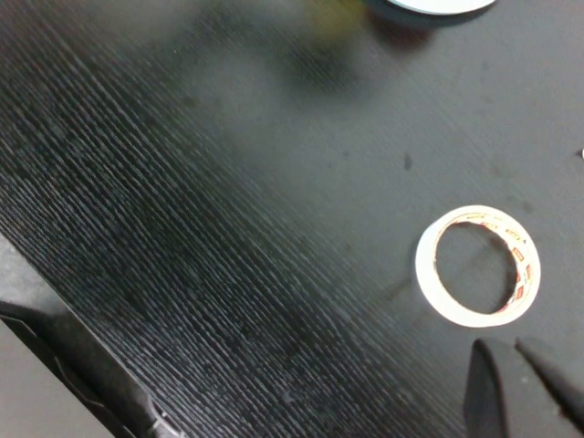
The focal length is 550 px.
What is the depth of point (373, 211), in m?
0.423
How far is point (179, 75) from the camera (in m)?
0.417
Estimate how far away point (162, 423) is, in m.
0.891
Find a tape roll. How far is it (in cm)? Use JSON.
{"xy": [489, 218], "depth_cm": 43.0}
